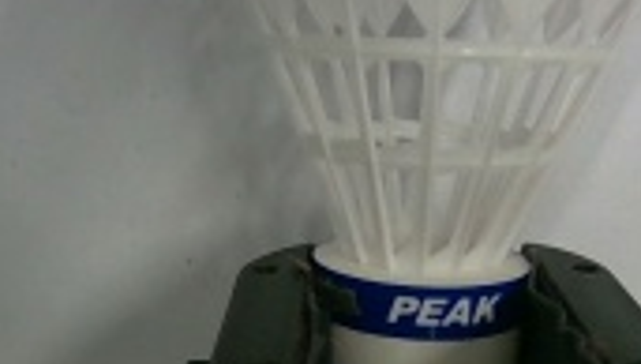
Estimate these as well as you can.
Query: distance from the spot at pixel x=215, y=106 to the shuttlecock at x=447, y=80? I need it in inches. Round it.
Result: 2 in.
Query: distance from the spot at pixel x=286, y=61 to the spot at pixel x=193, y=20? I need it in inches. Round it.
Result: 2 in.
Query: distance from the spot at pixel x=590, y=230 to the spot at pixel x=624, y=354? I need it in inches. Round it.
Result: 2 in.
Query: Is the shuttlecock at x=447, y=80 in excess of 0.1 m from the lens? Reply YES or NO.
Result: NO.
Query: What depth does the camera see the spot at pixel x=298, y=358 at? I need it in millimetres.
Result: 71 mm.
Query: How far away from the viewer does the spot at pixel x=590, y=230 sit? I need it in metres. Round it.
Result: 0.13 m.
